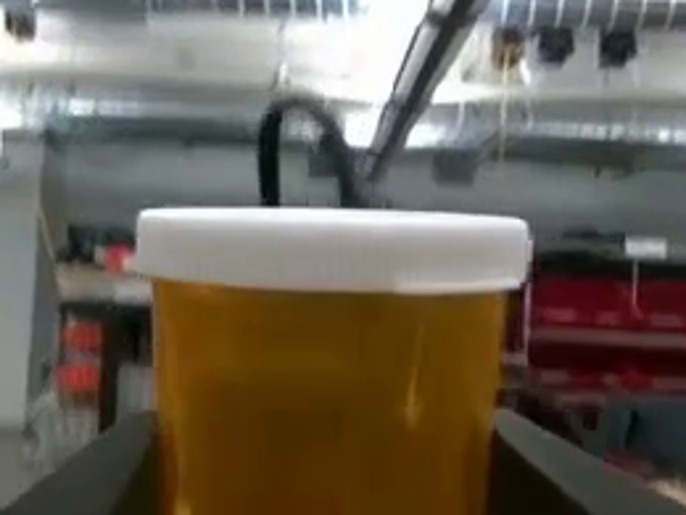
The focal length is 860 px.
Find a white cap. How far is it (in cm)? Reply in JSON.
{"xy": [262, 249], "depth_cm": 8.5}
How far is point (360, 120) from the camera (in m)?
4.848
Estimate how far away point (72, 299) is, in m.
2.579
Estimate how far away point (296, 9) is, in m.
3.810
